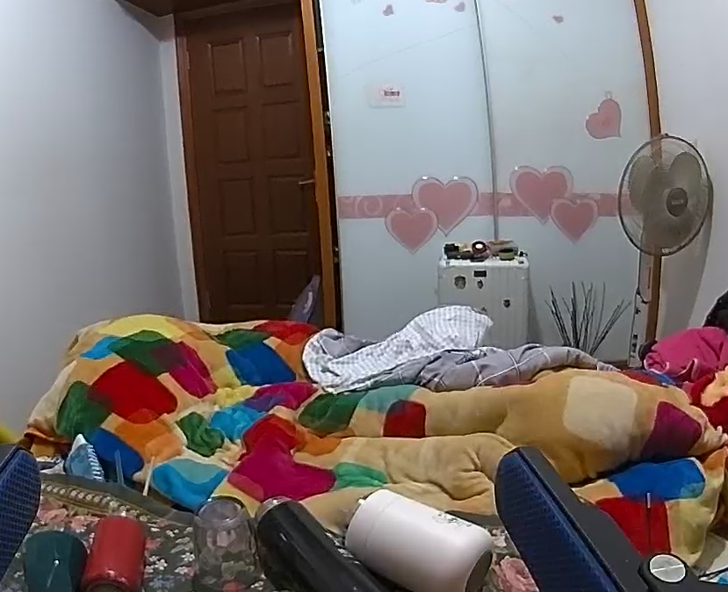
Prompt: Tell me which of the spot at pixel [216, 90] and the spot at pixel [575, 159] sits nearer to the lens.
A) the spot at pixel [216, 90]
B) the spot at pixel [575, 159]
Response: B

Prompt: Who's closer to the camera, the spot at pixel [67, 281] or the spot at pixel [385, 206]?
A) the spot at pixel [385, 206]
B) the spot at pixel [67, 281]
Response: B

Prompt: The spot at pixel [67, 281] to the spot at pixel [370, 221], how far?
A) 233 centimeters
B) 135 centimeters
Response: B

